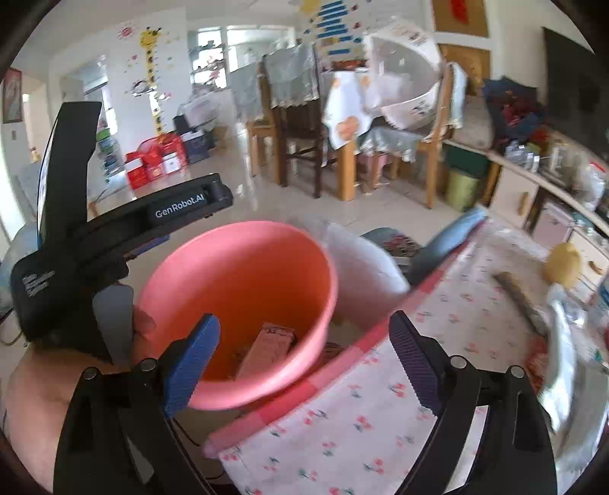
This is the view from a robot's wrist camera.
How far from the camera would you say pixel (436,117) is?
95cm
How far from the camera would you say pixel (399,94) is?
102cm
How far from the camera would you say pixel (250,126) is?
161cm
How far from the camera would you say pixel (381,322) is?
24cm
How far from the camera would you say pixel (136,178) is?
210cm
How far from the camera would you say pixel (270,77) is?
107cm
